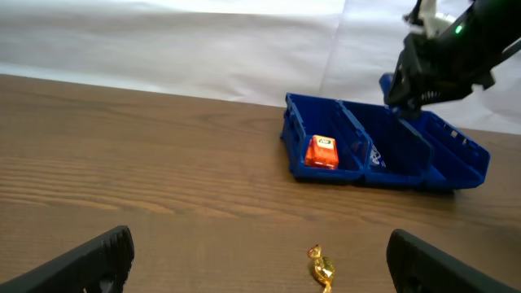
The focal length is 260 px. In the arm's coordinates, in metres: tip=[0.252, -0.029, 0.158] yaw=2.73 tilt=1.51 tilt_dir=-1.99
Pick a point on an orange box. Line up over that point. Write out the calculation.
Orange box: pixel (321, 154)
Spot straight below the gripper: below the picture
Error right in the picture ~ 0.100 m
Error up in the picture ~ 0.269 m
Picture right, in the arm's axes = (cos(yaw), sin(yaw)) = (cos(2.73), sin(2.73)) = (-0.916, 0.400)
Picture up, in the arm's axes = (-sin(yaw), cos(yaw)) = (-0.400, -0.916)
Move = error right * picture right + error up * picture up = 0.100 * (-0.916, 0.400) + 0.269 * (-0.400, -0.916) = (-0.199, -0.206) m
New position = tip + move = (0.252, -0.029) + (-0.199, -0.206) = (0.053, -0.235) m
Distance to move = sqrt((-0.199)**2 + (-0.206)**2) = 0.286 m
Already lined up (within 0.02 m)? 0.286 >= 0.02, so no
